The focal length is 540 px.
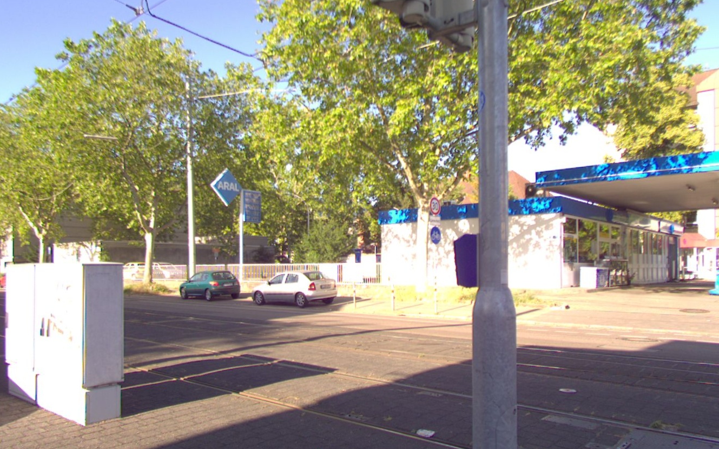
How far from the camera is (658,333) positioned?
1243 cm

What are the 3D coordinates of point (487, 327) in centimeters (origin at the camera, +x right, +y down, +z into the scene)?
(327, 256, 1377)

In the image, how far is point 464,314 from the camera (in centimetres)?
1725

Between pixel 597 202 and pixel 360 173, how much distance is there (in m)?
13.7

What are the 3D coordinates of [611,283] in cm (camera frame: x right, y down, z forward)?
(1150, 266, 2476)

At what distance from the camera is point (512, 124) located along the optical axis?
1920mm

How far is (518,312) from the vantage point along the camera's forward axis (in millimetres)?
17023

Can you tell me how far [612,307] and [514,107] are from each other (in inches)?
691

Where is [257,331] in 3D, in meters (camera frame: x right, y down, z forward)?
(-2.16, 2.21, 11.28)

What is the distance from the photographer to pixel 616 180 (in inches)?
848

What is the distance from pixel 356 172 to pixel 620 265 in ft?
44.8

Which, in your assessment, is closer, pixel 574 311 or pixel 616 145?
pixel 574 311

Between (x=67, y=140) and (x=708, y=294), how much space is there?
30.4 meters

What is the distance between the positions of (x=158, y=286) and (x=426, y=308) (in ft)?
61.3

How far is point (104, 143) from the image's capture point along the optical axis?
94.4 ft

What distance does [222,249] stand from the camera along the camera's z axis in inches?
2003

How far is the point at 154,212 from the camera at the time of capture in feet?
107

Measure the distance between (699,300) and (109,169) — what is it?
32.2 meters

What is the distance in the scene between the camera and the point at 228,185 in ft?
101

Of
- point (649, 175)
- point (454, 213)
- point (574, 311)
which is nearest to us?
point (574, 311)

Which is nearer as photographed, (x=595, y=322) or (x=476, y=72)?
(x=476, y=72)

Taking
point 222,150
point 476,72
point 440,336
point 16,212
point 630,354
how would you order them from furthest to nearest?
point 16,212
point 222,150
point 440,336
point 630,354
point 476,72
